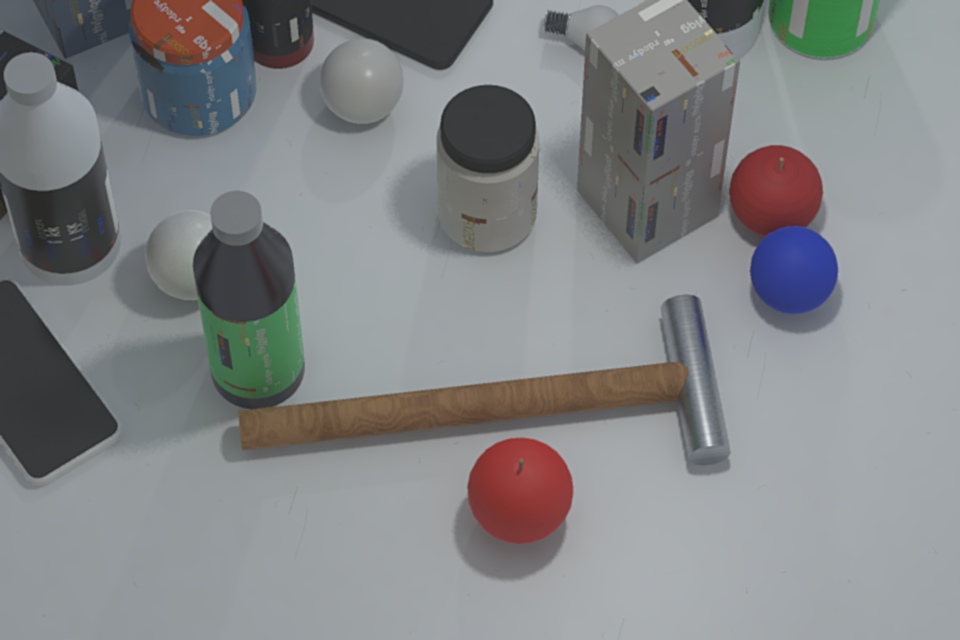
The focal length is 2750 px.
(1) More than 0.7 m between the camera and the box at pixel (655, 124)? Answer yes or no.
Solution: Yes
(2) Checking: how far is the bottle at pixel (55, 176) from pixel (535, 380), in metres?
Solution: 0.3
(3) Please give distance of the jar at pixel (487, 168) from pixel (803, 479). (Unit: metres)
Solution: 0.3
